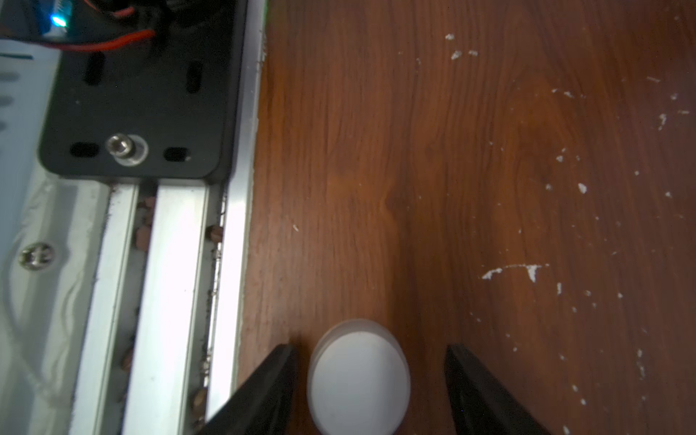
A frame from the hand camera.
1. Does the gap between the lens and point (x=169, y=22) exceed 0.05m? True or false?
true
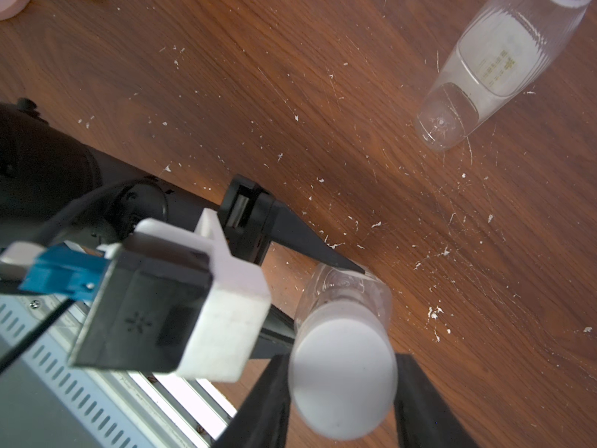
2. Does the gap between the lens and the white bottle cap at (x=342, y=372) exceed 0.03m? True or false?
true
